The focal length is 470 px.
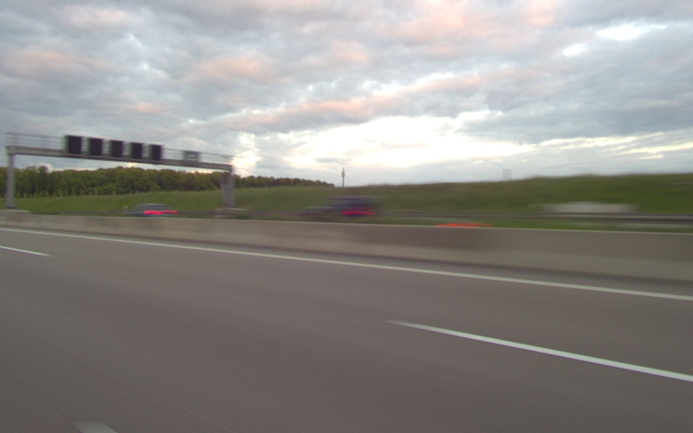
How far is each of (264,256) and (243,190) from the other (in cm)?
4604

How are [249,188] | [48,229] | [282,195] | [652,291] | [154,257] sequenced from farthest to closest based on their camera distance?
1. [249,188]
2. [282,195]
3. [48,229]
4. [154,257]
5. [652,291]

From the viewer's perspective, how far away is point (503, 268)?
9.71 m

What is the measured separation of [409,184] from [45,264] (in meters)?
33.3

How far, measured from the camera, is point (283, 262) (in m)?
11.4

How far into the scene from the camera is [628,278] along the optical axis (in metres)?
8.35

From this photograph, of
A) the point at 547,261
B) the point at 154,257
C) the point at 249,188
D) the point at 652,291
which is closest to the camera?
the point at 652,291

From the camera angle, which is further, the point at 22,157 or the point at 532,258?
the point at 22,157

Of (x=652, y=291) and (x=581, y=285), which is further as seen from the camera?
(x=581, y=285)

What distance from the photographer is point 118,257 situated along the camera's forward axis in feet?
42.3

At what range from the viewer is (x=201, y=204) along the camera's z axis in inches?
2257

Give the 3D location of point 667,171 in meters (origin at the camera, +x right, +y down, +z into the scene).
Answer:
(19.87, -2.71, 29.78)

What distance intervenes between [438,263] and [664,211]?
22371mm

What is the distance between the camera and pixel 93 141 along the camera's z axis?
128ft

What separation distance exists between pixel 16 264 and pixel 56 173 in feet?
101

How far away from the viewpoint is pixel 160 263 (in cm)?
1159

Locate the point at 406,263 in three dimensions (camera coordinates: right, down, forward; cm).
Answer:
(137, 103, 1086)

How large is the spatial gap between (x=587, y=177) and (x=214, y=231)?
1050 inches

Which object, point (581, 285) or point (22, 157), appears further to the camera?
point (22, 157)

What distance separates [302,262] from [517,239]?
476 cm

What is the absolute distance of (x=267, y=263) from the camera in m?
11.3

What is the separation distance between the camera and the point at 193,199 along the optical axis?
2377 inches

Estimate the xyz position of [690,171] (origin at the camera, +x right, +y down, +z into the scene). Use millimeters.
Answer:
(20743, -2678, 29073)
